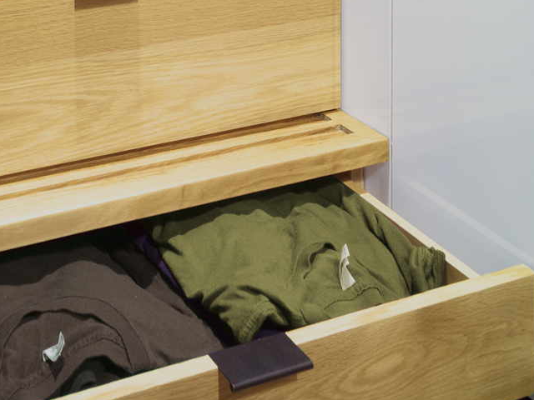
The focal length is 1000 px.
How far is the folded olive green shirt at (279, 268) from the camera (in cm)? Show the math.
Opposite edges: (207, 309), (438, 249)
Physical size ≈ 25.6 cm
Apparent size = √((438 − 207)² + (309 − 249)²) = 239 px
Distance = focal length × physical size ÷ apparent size = 1000 × 25.6 ÷ 239 = 107.1 cm
